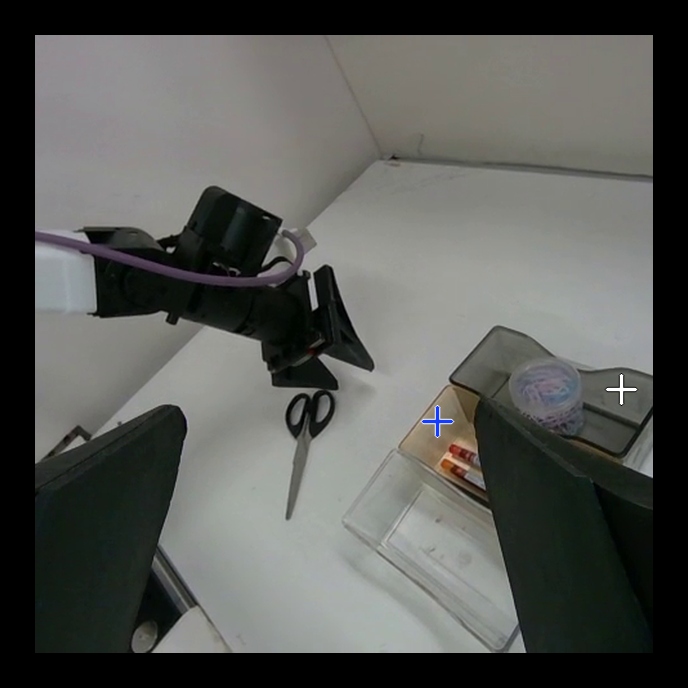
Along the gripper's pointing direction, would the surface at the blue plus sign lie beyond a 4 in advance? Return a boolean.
True
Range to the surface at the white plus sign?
16.5 in
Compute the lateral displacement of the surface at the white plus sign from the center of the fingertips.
Right 9.2 in
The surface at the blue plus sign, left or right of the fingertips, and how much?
Right 3.5 in
